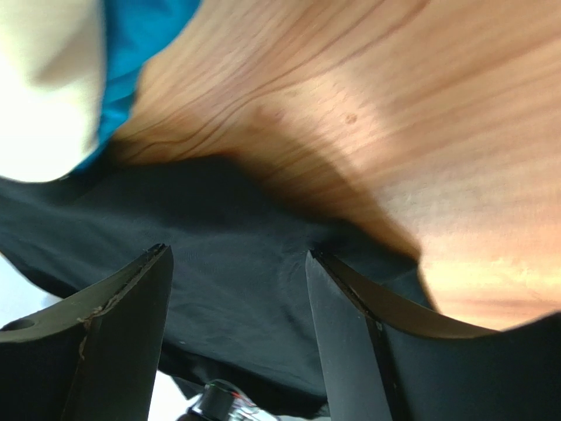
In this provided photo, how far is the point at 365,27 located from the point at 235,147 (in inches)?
2.48

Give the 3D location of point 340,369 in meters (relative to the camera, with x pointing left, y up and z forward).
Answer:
(-0.016, -0.042, 0.102)

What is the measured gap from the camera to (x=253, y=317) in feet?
0.889

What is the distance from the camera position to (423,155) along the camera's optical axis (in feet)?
0.348

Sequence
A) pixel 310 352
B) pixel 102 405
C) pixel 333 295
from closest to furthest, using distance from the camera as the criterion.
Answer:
1. pixel 102 405
2. pixel 333 295
3. pixel 310 352

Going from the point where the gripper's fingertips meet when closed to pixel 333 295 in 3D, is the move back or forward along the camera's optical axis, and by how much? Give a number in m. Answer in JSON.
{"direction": "back", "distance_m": 0.041}

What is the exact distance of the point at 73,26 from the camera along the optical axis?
0.084m

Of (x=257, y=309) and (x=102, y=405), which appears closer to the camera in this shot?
(x=102, y=405)

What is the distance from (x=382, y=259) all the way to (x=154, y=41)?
0.363 ft

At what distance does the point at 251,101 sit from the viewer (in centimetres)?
11.3

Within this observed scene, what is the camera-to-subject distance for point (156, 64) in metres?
0.115

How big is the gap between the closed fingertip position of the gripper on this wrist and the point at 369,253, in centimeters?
5.2

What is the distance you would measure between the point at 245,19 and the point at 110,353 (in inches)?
3.33

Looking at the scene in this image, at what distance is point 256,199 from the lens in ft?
0.478

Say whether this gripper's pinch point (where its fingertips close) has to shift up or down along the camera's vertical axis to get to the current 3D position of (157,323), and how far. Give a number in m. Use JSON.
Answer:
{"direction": "down", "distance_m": 0.021}

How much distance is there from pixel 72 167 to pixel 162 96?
0.050 meters

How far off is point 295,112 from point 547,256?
8.6 cm

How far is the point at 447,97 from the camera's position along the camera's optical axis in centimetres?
9.0

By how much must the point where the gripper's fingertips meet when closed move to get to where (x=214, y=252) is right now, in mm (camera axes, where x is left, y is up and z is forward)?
(16, -5, 43)

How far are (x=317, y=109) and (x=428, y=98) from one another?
0.028 meters

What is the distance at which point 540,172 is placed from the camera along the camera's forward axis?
97 millimetres

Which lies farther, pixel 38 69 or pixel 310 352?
pixel 310 352

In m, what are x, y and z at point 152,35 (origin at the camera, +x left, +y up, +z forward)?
(0.033, 0.045, 0.094)

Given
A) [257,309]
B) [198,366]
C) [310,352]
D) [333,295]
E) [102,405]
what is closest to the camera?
[102,405]

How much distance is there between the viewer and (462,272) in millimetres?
143

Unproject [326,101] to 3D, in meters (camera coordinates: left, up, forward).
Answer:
(-0.012, 0.029, 0.103)

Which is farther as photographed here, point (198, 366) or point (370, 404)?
point (198, 366)
